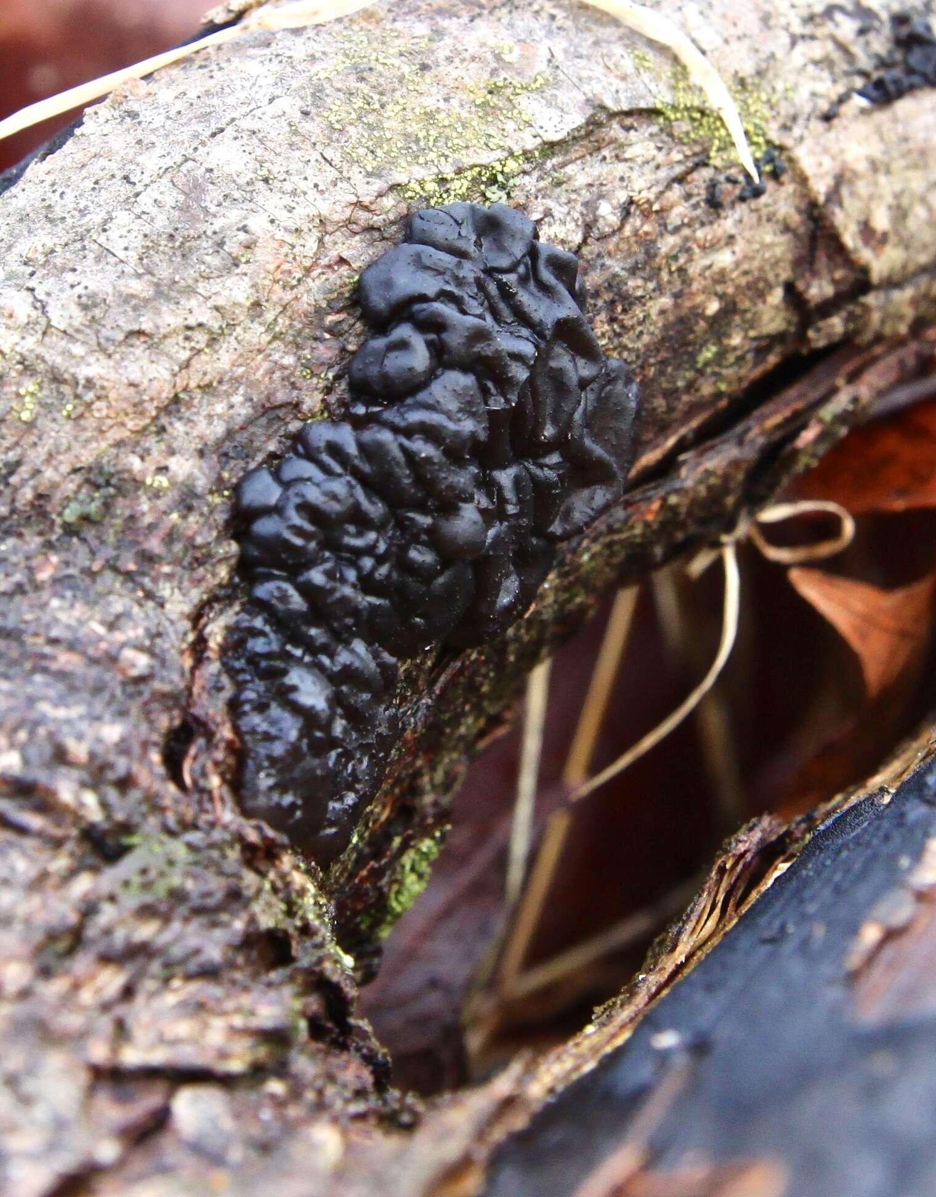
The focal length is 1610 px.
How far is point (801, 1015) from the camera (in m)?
0.100
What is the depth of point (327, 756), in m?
0.122
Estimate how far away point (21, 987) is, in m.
0.101
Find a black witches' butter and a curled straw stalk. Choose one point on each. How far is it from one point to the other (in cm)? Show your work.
Black witches' butter: pixel (417, 505), depth ≈ 12.3 cm
Curled straw stalk: pixel (583, 749), depth ≈ 20.2 cm
Gap across the image ≈ 3.2 cm
Depth gap = 20.2 - 12.3 = 7.9 cm
Straight-line distance = √(gap across the image² + depth gap²) = √(3.2² + 7.9²) = 8.5 cm
